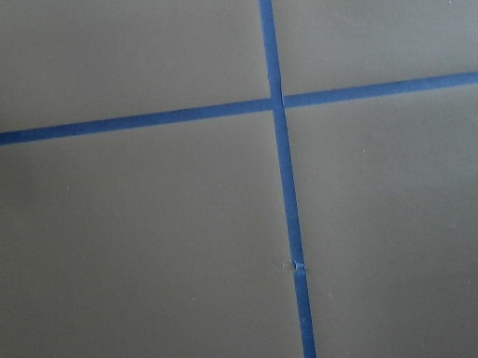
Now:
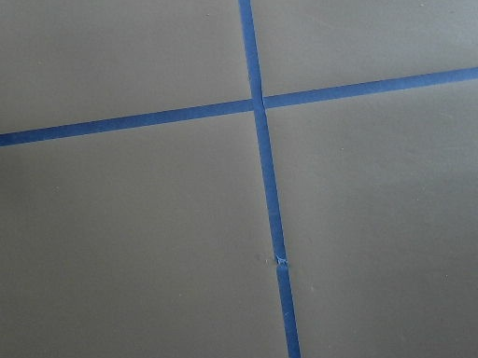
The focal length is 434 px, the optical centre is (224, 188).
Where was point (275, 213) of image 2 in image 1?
[294, 216]
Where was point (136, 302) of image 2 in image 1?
[149, 307]
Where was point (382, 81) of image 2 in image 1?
[406, 81]
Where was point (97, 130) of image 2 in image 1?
[109, 129]
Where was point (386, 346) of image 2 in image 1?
[404, 354]
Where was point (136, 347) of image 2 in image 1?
[148, 353]
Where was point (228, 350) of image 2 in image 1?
[242, 356]
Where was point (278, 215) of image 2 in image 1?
[296, 219]
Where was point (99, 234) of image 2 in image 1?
[111, 237]
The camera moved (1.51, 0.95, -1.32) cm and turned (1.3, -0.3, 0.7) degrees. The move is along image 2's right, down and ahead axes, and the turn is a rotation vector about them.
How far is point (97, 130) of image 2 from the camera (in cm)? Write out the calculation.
Match in image 1: (109, 129)
Lens distortion: small
Corrected for the turn = (109, 129) rotated by (-1.3, 0.3, -0.7) degrees = (111, 140)
Disparity in x = 111 - 97 = 14 px
Pixels from centre = 111 - 224 = -113 px
Depth = (focal length * move right - pixels from centre * move ahead) / disparity = (434 * 1.51 - (-113) * (-1.32)) / 14 = (655.34 - 149.16) / 14 = 506.18 / 14 = 36.2 cm
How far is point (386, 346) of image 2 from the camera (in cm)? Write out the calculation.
Match in image 1: (404, 354)
Lens distortion: small
Corrected for the turn = (404, 354) rotated by (-1.3, 0.3, -0.7) degrees = (410, 364)
Disparity in x = 410 - 386 = 24 px
Pixels from centre = 410 - 224 = 186 px
Depth = (focal length * move right - pixels from centre * move ahead) / disparity = (434 * 1.51 - 186 * (-1.32)) / 24 = (655.34 - (-245.52)) / 24 = 900.86 / 24 = 37.5 cm
